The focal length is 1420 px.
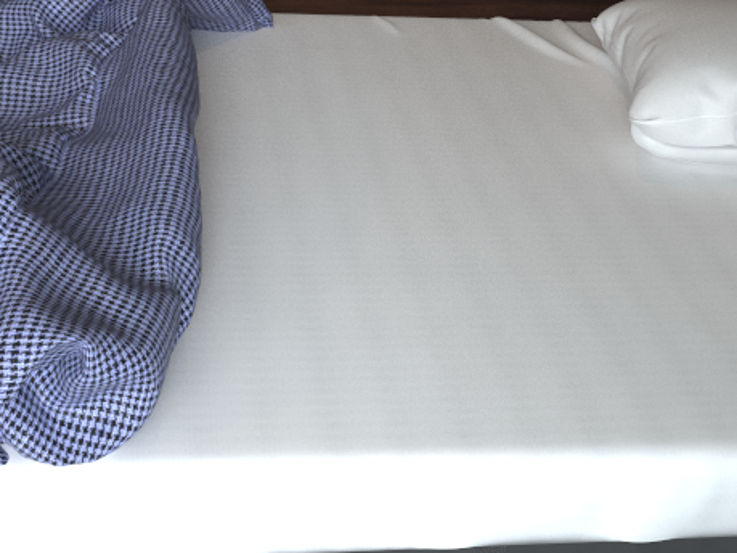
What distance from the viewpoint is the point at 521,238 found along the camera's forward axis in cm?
197

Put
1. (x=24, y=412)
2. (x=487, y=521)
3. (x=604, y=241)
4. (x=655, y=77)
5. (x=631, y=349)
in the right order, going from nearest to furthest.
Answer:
(x=24, y=412) → (x=487, y=521) → (x=631, y=349) → (x=604, y=241) → (x=655, y=77)

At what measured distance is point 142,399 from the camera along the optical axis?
148cm

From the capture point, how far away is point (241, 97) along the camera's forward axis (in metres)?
2.35

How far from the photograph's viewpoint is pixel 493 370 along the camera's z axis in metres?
1.68

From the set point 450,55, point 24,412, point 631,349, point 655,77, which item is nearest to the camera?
point 24,412

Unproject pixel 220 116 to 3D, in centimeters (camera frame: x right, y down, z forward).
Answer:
(-24, -25, 227)

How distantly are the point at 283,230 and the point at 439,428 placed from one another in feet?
1.55

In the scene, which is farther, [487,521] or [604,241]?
[604,241]

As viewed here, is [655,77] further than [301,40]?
No

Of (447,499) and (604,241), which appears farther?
(604,241)

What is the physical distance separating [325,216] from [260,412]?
48 cm

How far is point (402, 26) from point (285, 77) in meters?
0.38

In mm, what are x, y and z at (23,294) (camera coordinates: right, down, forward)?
(-336, 16, 1414)

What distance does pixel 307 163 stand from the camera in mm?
2139

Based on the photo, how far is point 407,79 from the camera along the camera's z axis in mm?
2475

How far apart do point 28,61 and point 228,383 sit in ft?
2.32

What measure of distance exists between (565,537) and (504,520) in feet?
0.26

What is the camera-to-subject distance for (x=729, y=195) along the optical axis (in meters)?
2.15

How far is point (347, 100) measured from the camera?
2371mm

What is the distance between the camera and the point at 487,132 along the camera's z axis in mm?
2292

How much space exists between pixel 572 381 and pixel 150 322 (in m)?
0.50

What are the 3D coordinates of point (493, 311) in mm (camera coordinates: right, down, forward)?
(156, 42, 1796)
